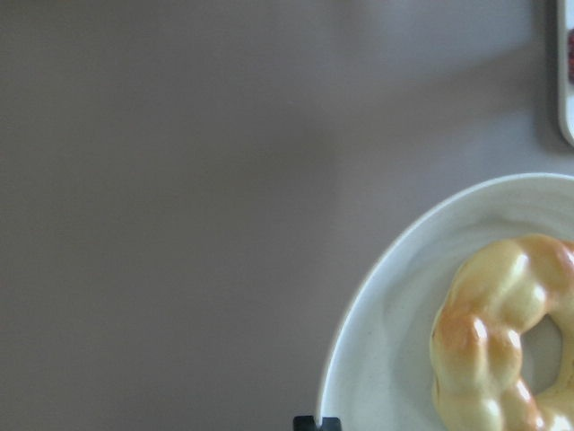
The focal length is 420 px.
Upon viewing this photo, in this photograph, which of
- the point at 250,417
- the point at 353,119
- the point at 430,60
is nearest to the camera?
the point at 250,417

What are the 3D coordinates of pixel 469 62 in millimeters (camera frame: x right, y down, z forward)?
(160, -136, 365)

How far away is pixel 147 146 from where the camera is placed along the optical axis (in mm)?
279

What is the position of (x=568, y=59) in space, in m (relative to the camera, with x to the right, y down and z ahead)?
(0.275, -0.155, 0.405)

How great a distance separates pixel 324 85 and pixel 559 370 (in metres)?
0.23

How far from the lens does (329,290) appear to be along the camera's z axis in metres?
0.32

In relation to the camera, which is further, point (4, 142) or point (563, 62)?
point (563, 62)

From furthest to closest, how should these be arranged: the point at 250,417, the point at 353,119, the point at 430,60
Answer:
the point at 430,60 → the point at 353,119 → the point at 250,417

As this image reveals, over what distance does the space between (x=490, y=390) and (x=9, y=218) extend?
0.895 feet

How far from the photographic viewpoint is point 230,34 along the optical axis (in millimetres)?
296

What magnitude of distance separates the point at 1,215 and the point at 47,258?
3.7 cm

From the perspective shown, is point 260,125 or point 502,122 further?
point 502,122

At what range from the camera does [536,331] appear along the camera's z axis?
0.19m

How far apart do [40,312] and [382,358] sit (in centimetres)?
21.1

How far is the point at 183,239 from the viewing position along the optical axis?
287 millimetres

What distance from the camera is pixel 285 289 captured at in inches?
12.28

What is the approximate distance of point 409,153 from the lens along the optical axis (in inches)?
13.61

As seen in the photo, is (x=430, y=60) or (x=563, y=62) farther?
(x=563, y=62)

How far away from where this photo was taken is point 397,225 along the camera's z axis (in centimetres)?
34.3

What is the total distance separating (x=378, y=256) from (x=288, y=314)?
0.09 meters

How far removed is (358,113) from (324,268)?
0.408ft

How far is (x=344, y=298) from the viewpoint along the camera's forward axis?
0.33m

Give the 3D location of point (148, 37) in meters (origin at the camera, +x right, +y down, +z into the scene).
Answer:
(-0.093, -0.120, 0.278)
